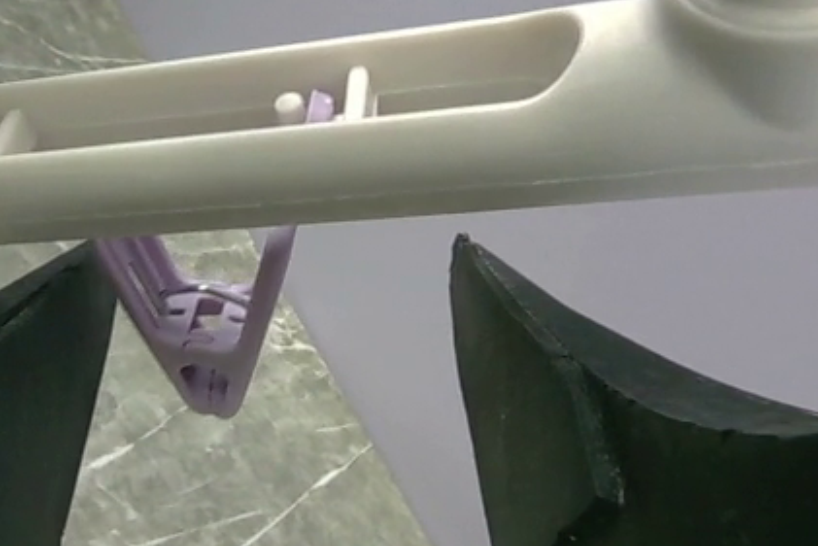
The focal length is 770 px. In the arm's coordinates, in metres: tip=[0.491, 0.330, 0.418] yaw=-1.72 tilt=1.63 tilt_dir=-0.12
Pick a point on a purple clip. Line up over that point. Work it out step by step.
Purple clip: pixel (204, 323)
Spot straight below the gripper: below the picture
Error right in the picture ≈ -0.013 m
Error up in the picture ≈ -0.017 m (as if seen from straight overhead; perspective puts the point's pixel above the landing spot)
Picture right, in the arm's axes = (cos(yaw), sin(yaw)) = (cos(-1.72), sin(-1.72)) = (-0.149, -0.989)
Picture up, in the arm's axes = (-sin(yaw), cos(yaw)) = (0.989, -0.149)
Move = error right · picture right + error up · picture up = -0.013 · (-0.149, -0.989) + (-0.017) · (0.989, -0.149) = (-0.015, 0.015) m
New position = tip + move = (0.491, 0.330) + (-0.015, 0.015) = (0.476, 0.345) m
Length of the move = √((-0.015)² + 0.015²) = 0.021 m
Lined up before moving (within 0.02 m)? 0.021 ≥ 0.02, so no
